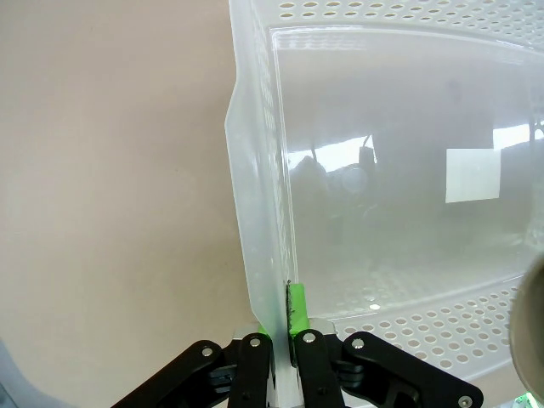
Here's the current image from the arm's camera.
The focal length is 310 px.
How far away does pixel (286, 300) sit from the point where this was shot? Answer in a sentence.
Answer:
The range from the camera to pixel (286, 300) is 0.120 meters.
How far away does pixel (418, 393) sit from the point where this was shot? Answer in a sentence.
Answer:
The range from the camera to pixel (418, 393) is 0.069 meters.
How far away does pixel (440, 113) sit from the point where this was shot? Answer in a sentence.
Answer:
The range from the camera to pixel (440, 113) is 0.175 meters.
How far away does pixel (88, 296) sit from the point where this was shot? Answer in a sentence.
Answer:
The range from the camera to pixel (88, 296) is 0.254 meters.
